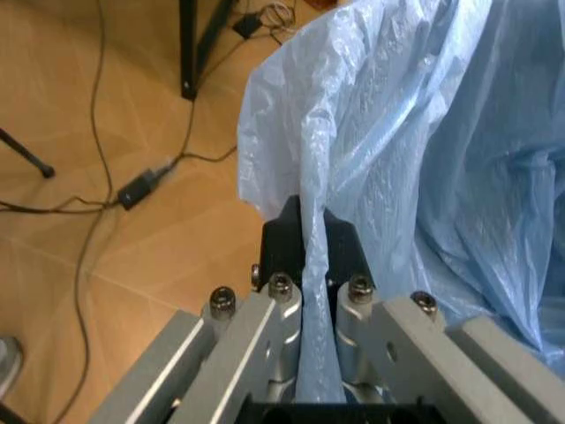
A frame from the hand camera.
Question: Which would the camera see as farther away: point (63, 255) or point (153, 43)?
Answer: Point (153, 43)

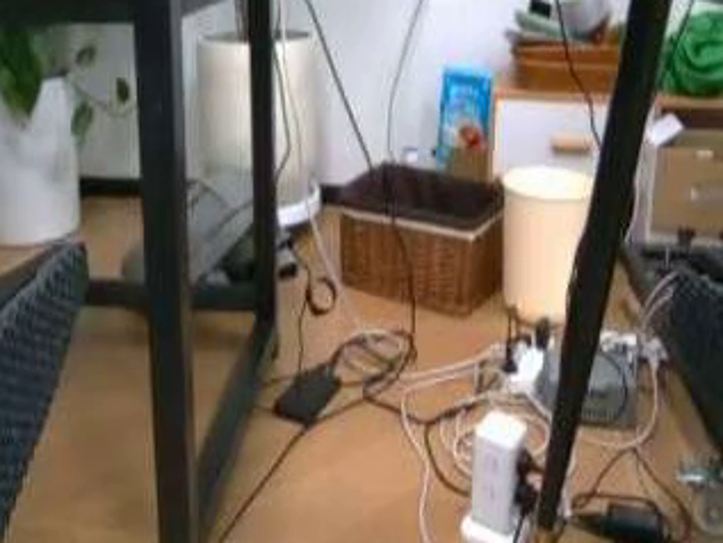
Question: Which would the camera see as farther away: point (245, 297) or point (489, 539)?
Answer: Point (245, 297)

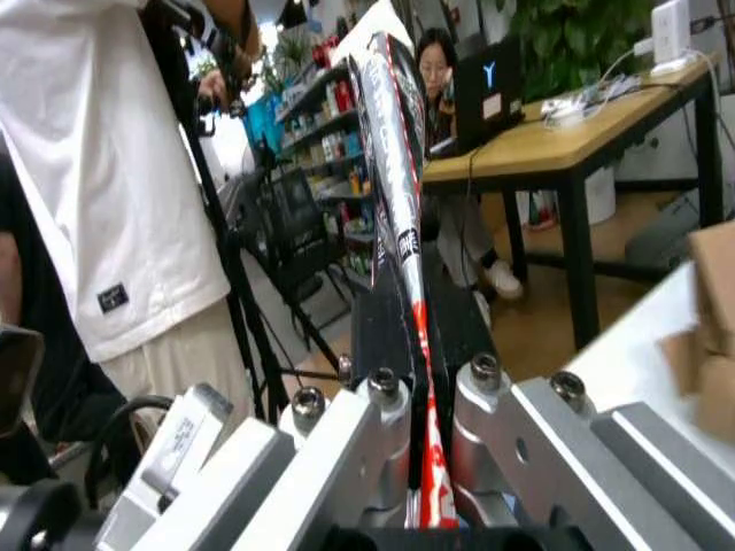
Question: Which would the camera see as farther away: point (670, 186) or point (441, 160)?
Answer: Point (670, 186)

